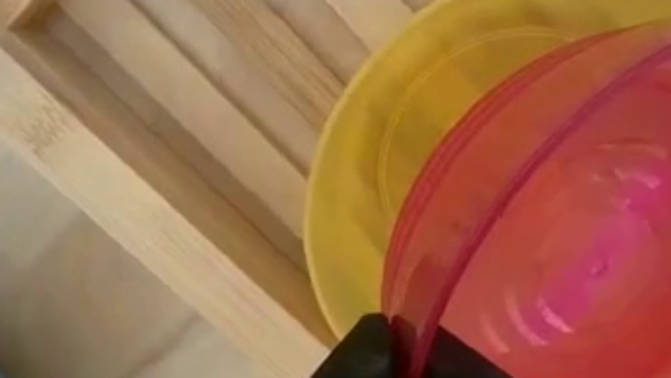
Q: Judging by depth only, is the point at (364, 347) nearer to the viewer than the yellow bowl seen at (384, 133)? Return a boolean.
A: True
